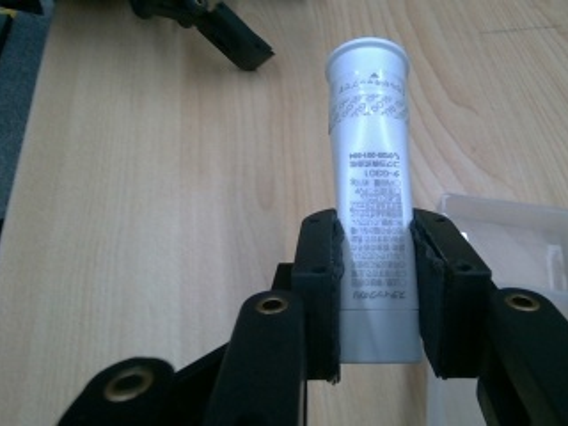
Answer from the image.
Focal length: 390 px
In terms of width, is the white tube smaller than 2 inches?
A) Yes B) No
A) Yes
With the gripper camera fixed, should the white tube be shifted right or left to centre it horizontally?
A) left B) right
A) left
